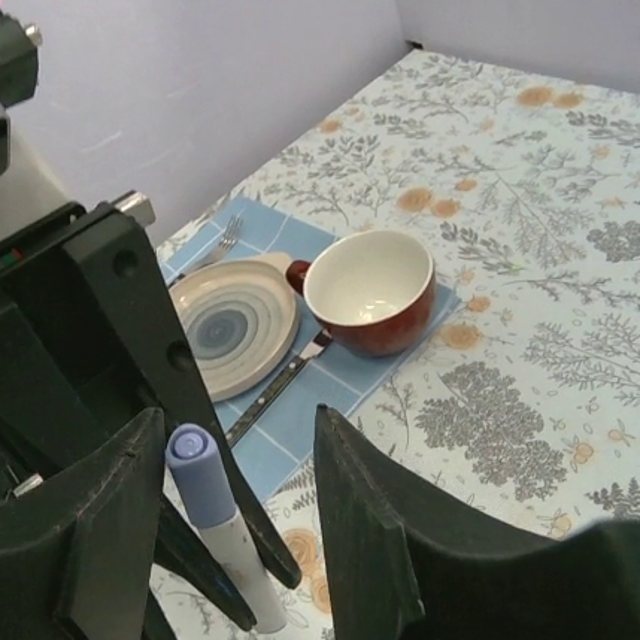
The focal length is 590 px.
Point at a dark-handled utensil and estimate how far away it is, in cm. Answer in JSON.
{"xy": [260, 406], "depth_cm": 55.5}
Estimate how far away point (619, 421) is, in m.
0.427
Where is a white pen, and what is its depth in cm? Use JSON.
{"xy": [193, 458], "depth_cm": 14.0}
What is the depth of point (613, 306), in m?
0.485
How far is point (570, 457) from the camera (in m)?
0.425
